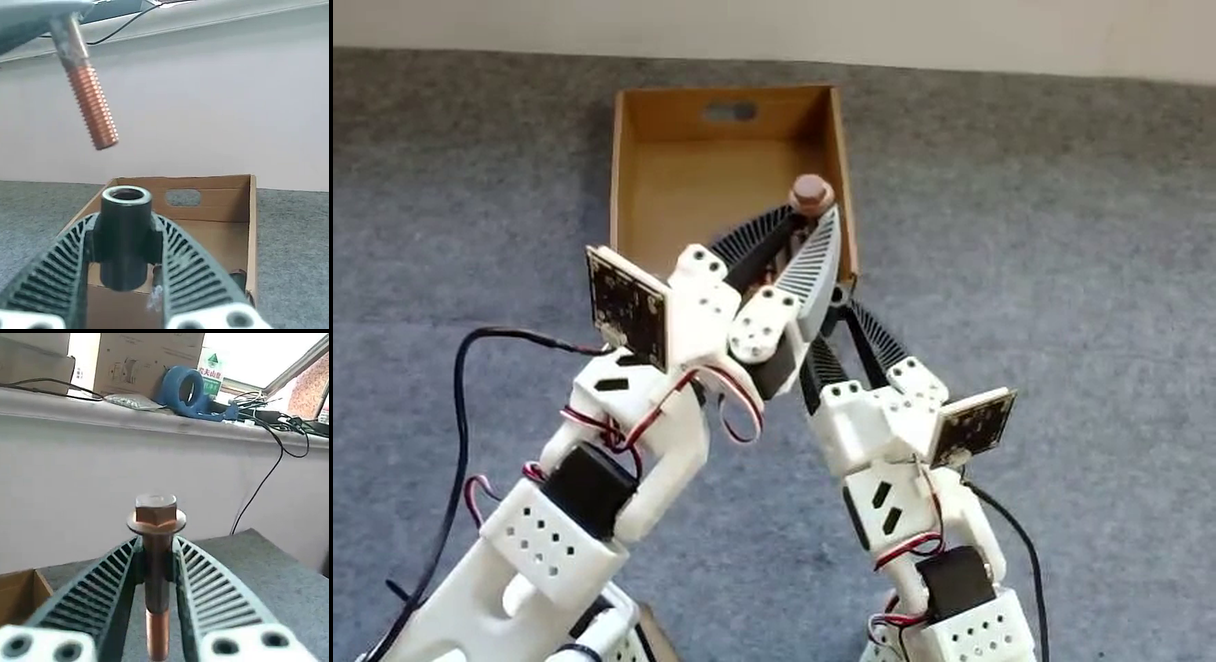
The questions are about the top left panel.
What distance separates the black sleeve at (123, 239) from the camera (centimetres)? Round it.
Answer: Around 12 centimetres.
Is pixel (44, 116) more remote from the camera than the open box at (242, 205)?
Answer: Yep.
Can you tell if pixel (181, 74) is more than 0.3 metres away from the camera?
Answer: Yep.
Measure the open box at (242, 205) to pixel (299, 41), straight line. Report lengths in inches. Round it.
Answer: The distance is about 8 inches.
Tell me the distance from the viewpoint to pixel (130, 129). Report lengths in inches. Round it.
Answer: It's 20 inches away.
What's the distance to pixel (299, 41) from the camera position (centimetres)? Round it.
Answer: Maybe 37 centimetres.
